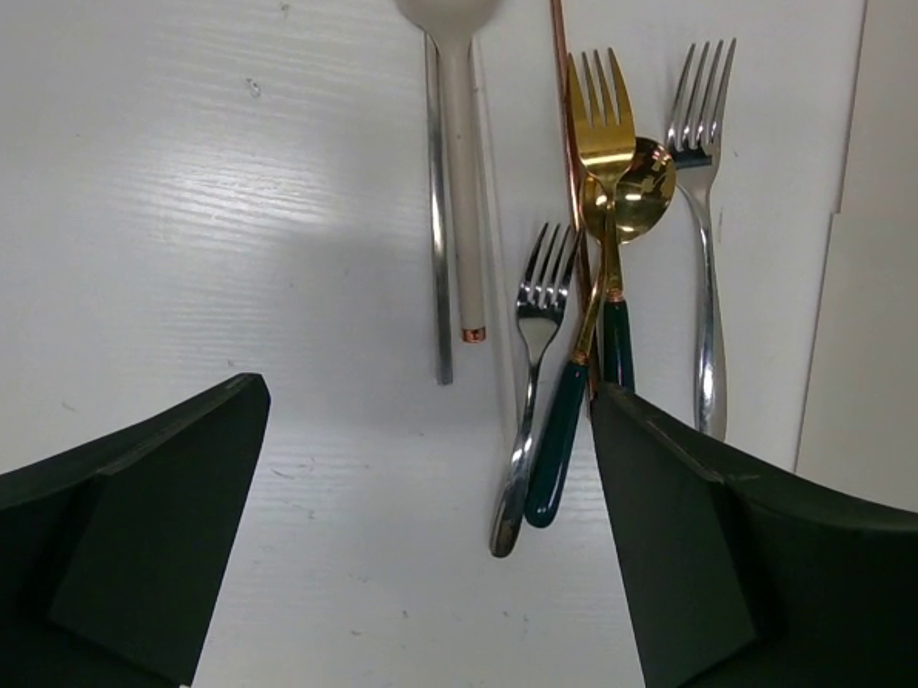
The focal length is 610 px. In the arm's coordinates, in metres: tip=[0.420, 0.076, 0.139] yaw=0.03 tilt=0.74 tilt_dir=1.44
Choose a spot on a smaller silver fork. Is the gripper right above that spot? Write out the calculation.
Smaller silver fork: at (544, 291)
Going straight down, the gripper lands at: (396, 319)
Offset right in the image ≈ 0.066 m
Offset up in the image ≈ 0.013 m
Image right, in the arm's axes = (cos(yaw), sin(yaw)) = (cos(0.03), sin(0.03)) = (1.000, 0.030)
Image up, in the arm's axes = (-sin(yaw), cos(yaw)) = (-0.030, 1.000)
Move = offset right × image right + offset up × image up = 0.066 × (1.000, 0.030) + 0.013 × (-0.030, 1.000) = (0.066, 0.015) m
New position = tip + move = (0.420, 0.076) + (0.066, 0.015) = (0.486, 0.091) m
Length of the move = √(0.066² + 0.015²) = 0.068 m
Lined up (within 0.02 m)? 0.068 ≥ 0.02, so no
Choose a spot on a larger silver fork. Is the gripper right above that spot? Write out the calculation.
Larger silver fork: at (693, 137)
Going straight down, the gripper lands at: (396, 319)
Offset right in the image ≈ 0.133 m
Offset up in the image ≈ 0.082 m
Image right, in the arm's axes = (cos(yaw), sin(yaw)) = (cos(0.03), sin(0.03)) = (1.000, 0.030)
Image up, in the arm's axes = (-sin(yaw), cos(yaw)) = (-0.030, 1.000)
Move = offset right × image right + offset up × image up = 0.133 × (1.000, 0.030) + 0.082 × (-0.030, 1.000) = (0.131, 0.086) m
New position = tip + move = (0.420, 0.076) + (0.131, 0.086) = (0.551, 0.162) m
Length of the move = √(0.131² + 0.086²) = 0.157 m
Lined up (within 0.02 m)? 0.157 ≥ 0.02, so no
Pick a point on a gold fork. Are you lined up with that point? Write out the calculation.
Gold fork: at (601, 126)
Going straight down, the gripper lands at: (396, 319)
Offset right in the image ≈ 0.085 m
Offset up in the image ≈ 0.083 m
Image right, in the arm's axes = (cos(yaw), sin(yaw)) = (cos(0.03), sin(0.03)) = (1.000, 0.030)
Image up, in the arm's axes = (-sin(yaw), cos(yaw)) = (-0.030, 1.000)
Move = offset right × image right + offset up × image up = 0.085 × (1.000, 0.030) + 0.083 × (-0.030, 1.000) = (0.083, 0.086) m
New position = tip + move = (0.420, 0.076) + (0.083, 0.086) = (0.503, 0.162) m
Length of the move = √(0.083² + 0.086²) = 0.120 m
Lined up (within 0.02 m)? 0.120 ≥ 0.02, so no
